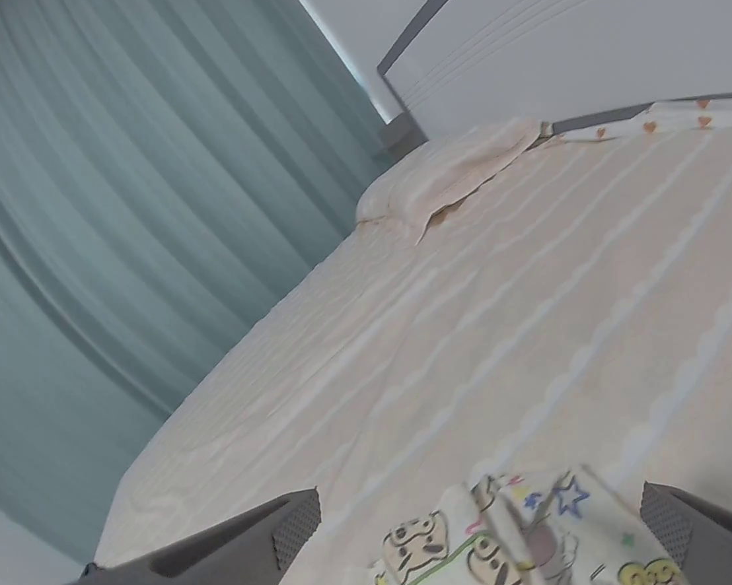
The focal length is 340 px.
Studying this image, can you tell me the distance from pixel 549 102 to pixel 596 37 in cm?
21.7

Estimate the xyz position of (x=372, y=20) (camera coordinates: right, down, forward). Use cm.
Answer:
(-3.6, -95.2, 106.0)

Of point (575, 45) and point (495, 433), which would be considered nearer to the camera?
point (495, 433)

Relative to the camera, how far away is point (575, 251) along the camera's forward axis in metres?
0.320

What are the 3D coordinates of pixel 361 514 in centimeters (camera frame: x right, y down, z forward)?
(-1.3, 18.9, 26.6)

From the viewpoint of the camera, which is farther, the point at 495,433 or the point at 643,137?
the point at 643,137

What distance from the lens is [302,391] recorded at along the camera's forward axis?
0.529 meters

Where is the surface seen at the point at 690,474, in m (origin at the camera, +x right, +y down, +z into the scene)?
(0.161, 0.094, 0.107)

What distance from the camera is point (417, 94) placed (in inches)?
44.69

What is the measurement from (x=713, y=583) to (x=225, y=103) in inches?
70.57

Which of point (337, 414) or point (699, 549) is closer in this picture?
point (699, 549)

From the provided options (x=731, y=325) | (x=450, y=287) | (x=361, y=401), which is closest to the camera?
(x=731, y=325)

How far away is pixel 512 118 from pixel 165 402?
6.197 ft

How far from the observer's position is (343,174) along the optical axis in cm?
163.3

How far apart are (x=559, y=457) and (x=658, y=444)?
6.4 centimetres

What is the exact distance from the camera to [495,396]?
257mm

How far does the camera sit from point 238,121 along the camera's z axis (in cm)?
145.9

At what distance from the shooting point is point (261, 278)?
163.0cm

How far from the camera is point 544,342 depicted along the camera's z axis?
0.260 meters

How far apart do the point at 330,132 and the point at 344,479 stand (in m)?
1.570

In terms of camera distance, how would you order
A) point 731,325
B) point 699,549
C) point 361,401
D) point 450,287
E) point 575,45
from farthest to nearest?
point 575,45 → point 450,287 → point 361,401 → point 731,325 → point 699,549

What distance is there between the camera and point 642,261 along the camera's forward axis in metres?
0.239

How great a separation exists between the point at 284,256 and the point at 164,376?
826mm
